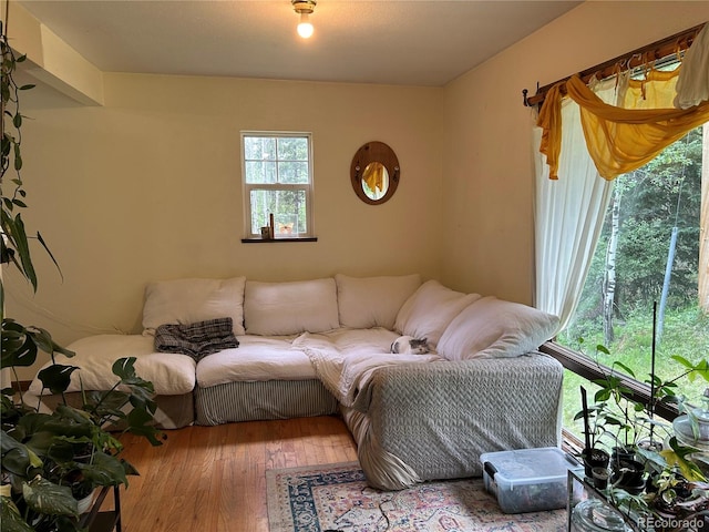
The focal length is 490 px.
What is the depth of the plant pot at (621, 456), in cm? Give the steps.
Endpoints: (610, 456), (634, 456)
True span ~ 8.8 cm
Span in pixels = 634 - 610 = 24 px
Depth = focal length * true span / span in pixels = 490 * 8.8 / 24 = 179.7 cm
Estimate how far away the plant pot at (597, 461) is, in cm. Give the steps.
Endpoints: (591, 448), (591, 477)
True span ~ 11.3 cm
Span in pixels = 477 - 448 = 29 px
Depth = focal length * true span / span in pixels = 490 * 11.3 / 29 = 190.9 cm
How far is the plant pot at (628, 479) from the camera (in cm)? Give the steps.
Endpoints: (632, 459), (632, 494)
True span ~ 12.2 cm
Span in pixels = 494 - 459 = 35 px
Depth = focal length * true span / span in pixels = 490 * 12.2 / 35 = 170.8 cm
